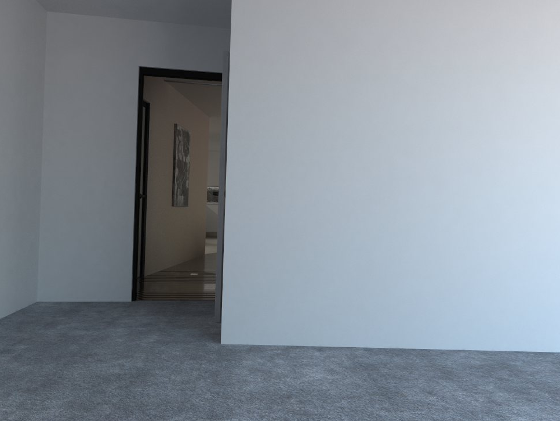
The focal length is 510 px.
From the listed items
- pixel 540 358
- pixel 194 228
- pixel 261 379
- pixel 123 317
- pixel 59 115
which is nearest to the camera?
pixel 261 379

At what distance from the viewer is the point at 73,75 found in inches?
183

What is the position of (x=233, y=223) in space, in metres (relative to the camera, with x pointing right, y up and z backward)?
(-0.29, -0.08, -3.27)

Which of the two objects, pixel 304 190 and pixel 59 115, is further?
pixel 59 115

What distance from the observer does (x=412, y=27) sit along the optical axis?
318 centimetres

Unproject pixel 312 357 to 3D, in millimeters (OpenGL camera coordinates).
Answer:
(192, -858, -2984)

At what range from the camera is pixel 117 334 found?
3510 millimetres

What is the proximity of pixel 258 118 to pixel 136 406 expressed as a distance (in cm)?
180

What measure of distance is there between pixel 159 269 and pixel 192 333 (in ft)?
11.5

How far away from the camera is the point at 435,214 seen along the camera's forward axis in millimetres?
3170

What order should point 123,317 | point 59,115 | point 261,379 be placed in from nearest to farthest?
point 261,379, point 123,317, point 59,115

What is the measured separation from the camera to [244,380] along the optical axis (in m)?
2.59

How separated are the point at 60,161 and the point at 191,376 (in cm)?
276

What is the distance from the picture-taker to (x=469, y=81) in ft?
10.4

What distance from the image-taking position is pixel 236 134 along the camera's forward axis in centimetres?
327

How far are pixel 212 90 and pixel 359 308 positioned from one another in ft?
16.2

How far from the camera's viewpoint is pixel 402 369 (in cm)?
275

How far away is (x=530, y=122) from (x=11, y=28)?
12.3 feet

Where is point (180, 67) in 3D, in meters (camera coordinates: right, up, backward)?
(-0.89, 1.29, -4.72)

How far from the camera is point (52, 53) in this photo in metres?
4.63

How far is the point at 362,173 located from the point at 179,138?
15.8 feet

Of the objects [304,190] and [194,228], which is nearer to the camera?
[304,190]
